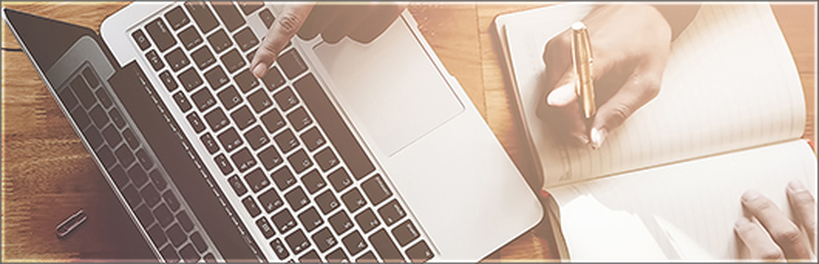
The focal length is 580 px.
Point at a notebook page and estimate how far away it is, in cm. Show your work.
Location: (682, 204)
Edge pixels: (564, 232), (815, 170)
Apparent size = √((815 − 564)² + (232 − 170)²) = 259 px
Actual size ≈ 21.0 cm
Distance from the camera = focal length × actual size / apparent size = 580 × 21.0 / 259 = 47.0 cm
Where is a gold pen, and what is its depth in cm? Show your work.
Location: (583, 70)
Edge pixels: (578, 22), (587, 121)
Apparent size = √((587 − 578)² + (121 − 22)²) = 99 px
Actual size ≈ 7.8 cm
Distance from the camera = focal length × actual size / apparent size = 580 × 7.8 / 99 = 45.7 cm
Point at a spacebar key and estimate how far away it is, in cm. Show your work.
Location: (334, 125)
Edge pixels: (302, 77), (367, 173)
Apparent size = √((367 − 302)² + (173 − 77)²) = 116 px
Actual size ≈ 9.1 cm
Distance from the camera = focal length × actual size / apparent size = 580 × 9.1 / 116 = 45.5 cm
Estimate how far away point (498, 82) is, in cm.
48.4
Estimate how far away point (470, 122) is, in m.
0.461
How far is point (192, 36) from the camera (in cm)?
45.2
